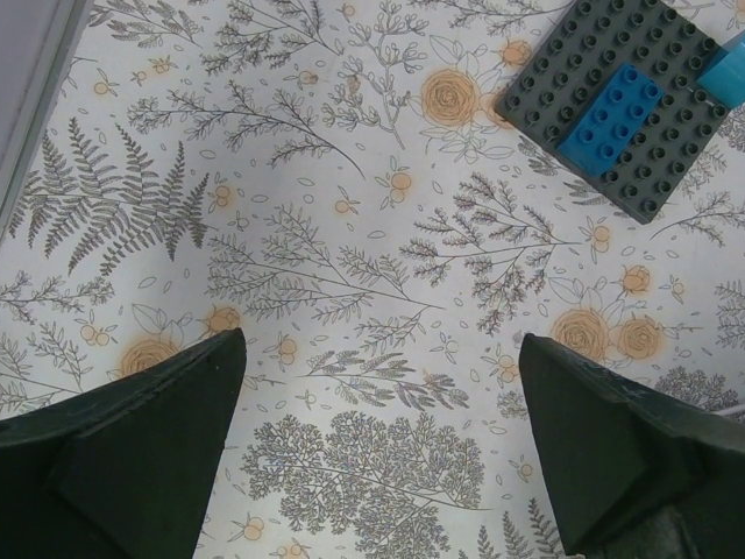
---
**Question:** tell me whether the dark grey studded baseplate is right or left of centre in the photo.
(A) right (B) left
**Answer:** A

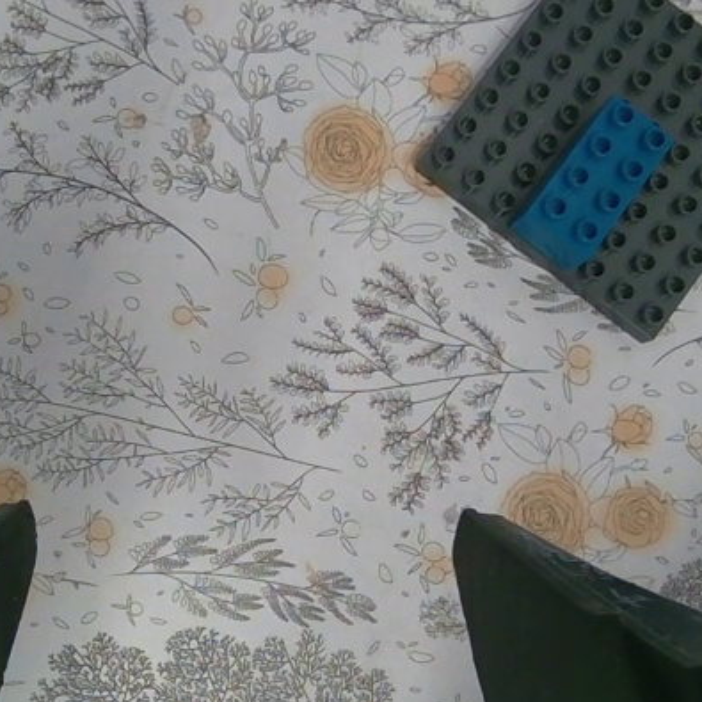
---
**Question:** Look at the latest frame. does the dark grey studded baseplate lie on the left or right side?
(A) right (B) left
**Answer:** A

